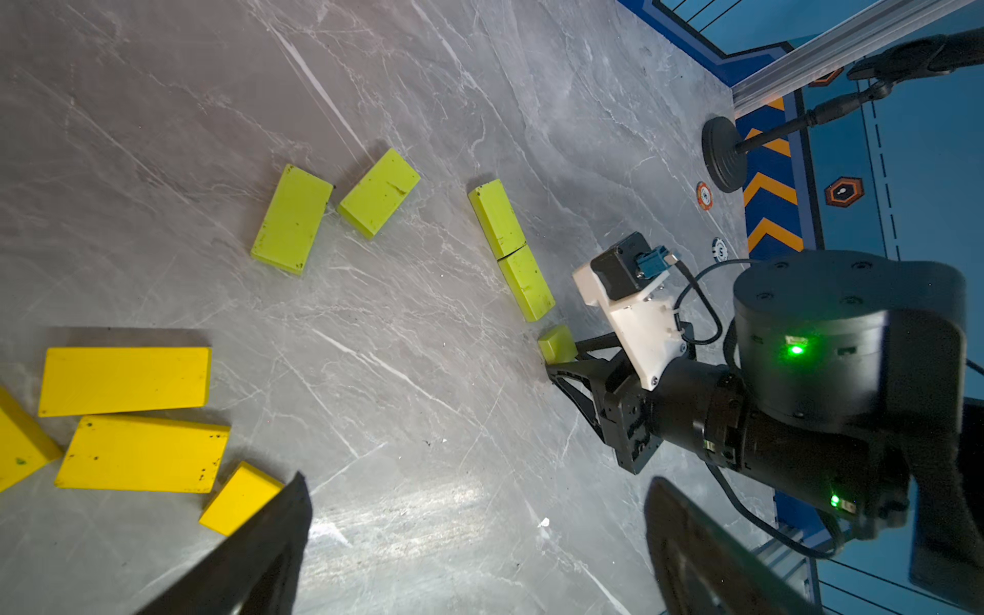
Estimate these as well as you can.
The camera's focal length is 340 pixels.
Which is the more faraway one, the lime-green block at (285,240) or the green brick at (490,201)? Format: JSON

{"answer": "green brick"}

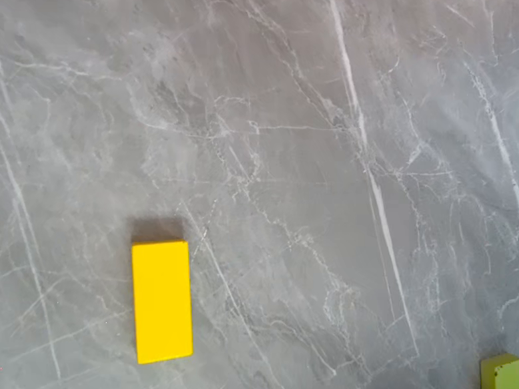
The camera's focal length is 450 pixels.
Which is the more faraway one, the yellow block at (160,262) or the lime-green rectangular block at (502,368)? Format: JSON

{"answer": "lime-green rectangular block"}

